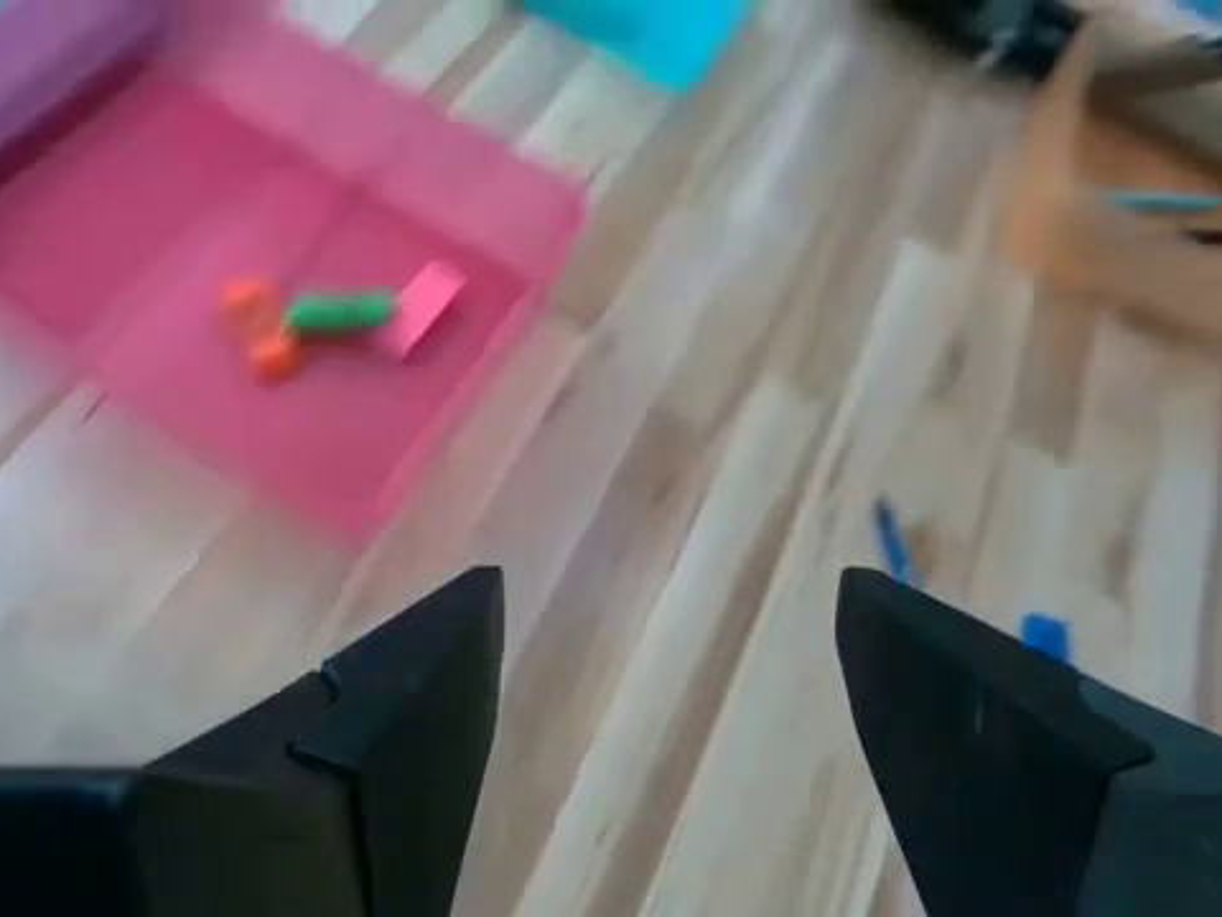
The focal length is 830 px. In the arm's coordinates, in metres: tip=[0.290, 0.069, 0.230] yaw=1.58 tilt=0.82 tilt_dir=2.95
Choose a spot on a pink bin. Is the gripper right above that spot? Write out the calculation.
Pink bin: pixel (138, 151)
Going straight down, the gripper lands at: (510, 778)
Error right in the image ~ -0.200 m
Error up in the image ~ 0.289 m
Image right, in the arm's axes = (cos(yaw), sin(yaw)) = (cos(1.58), sin(1.58)) = (-0.009, 1.000)
Image up, in the arm's axes = (-sin(yaw), cos(yaw)) = (-1.000, -0.009)
Move = error right * image right + error up * image up = -0.200 * (-0.009, 1.000) + 0.289 * (-1.000, -0.009) = (-0.287, -0.203) m
Target = tip + move = (0.290, 0.069) + (-0.287, -0.203) = (0.003, -0.134) m
Length of the move = sqrt((-0.287)**2 + (-0.203)**2) = 0.352 m
Lined up (within 0.02 m)? 0.352 >= 0.02, so no
